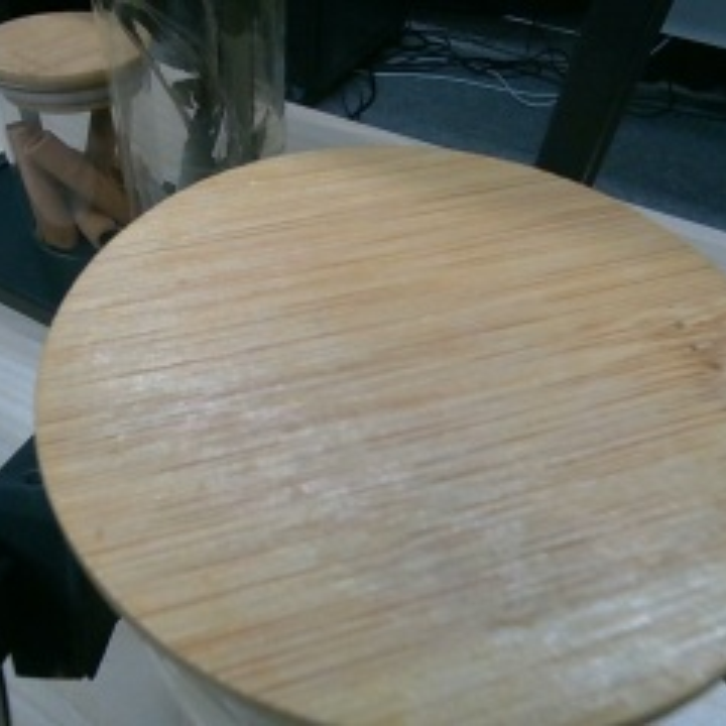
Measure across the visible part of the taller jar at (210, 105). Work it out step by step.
Real span ≈ 6.0 cm
Opposite edges: (116, 105), (282, 105)
Apparent span = 282 − 116 = 166 px
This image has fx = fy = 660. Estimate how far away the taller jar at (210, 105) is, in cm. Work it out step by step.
Depth = focal length × real span ÷ apparent span = 660 × 6.0 ÷ 166 = 23.9 cm
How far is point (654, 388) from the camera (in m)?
0.071
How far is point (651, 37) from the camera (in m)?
0.191
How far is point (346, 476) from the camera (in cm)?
6.3
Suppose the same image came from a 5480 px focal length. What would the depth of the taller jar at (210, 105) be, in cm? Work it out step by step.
Depth = focal length × real span ÷ apparent span = 5480 × 6.0 ÷ 166 = 198.1 cm
